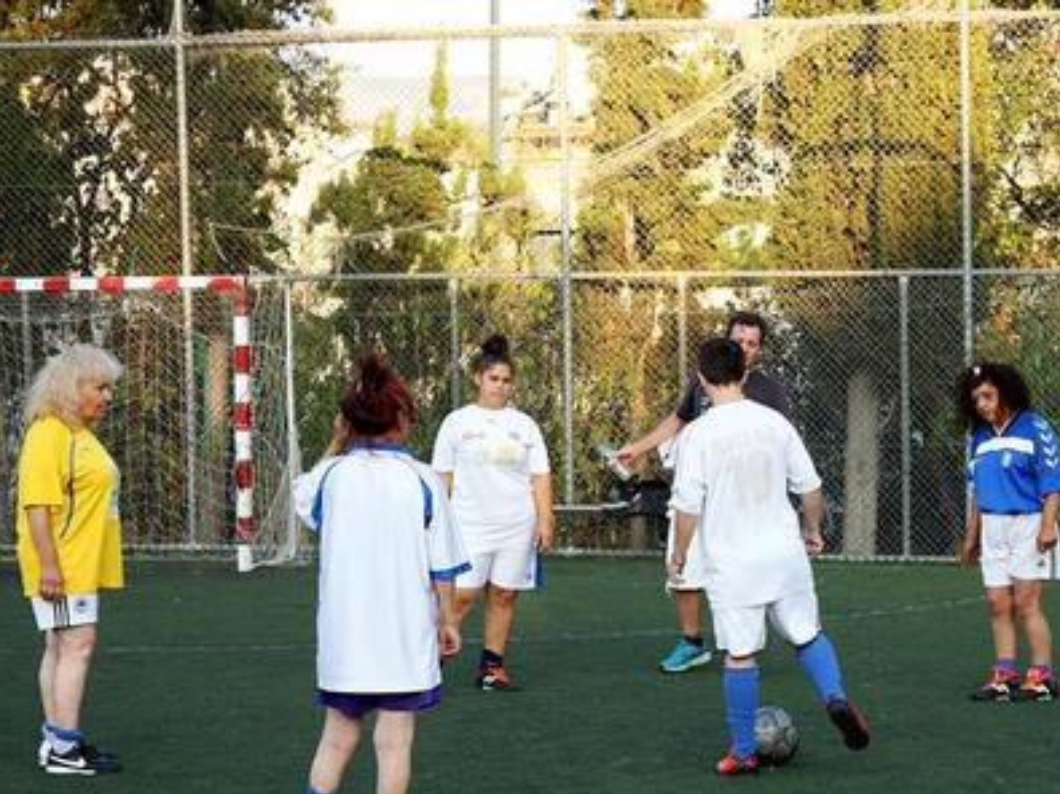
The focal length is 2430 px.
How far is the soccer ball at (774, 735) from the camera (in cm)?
965.6
